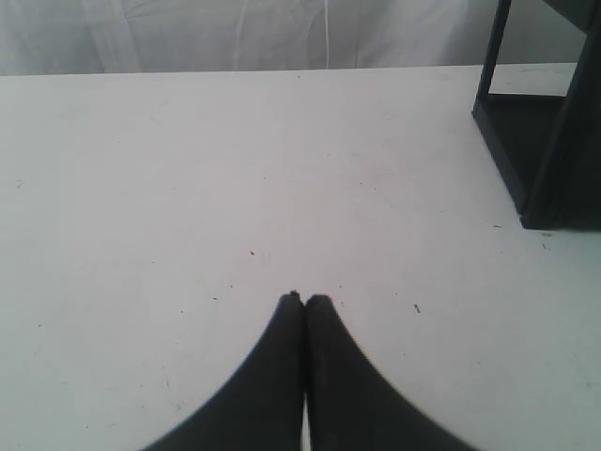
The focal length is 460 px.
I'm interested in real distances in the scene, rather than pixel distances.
1. Distance, the point at (x=134, y=327) to the point at (x=437, y=146)?
0.394 m
2. what depth is the point at (x=485, y=371) at
0.302 m
3. Where along the depth axis is the point at (x=437, y=146), counting from the camera?
0.557 m
4. how far away is the point at (x=91, y=385) from the point at (x=453, y=359)
0.234 m
5. What's the difference between how far the point at (x=230, y=202) is and how far the point at (x=134, y=327) is from the camera?
0.133 m
6. How far away from the viewer does the point at (x=431, y=46) sit?
0.799 m
7. distance camera the point at (x=91, y=385)
0.295 m
